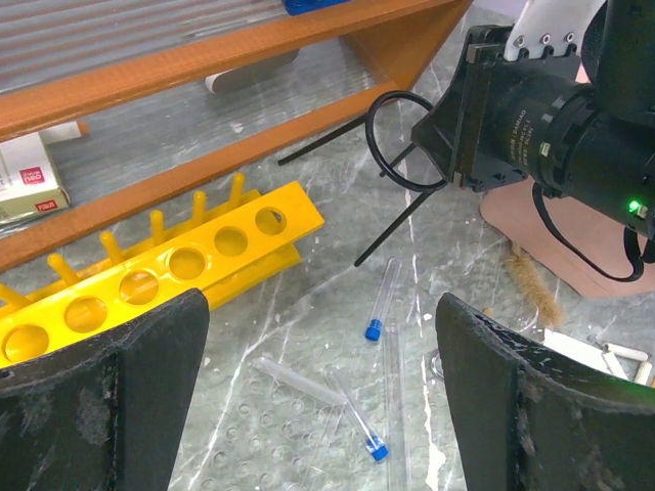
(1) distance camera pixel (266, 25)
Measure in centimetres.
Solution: 28.2
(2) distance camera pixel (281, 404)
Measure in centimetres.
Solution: 35.7
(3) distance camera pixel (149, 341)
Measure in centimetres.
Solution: 10.4
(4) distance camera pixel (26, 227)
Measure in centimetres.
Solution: 33.0
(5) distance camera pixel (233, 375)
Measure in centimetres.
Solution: 35.4
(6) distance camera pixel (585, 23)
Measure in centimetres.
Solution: 25.3
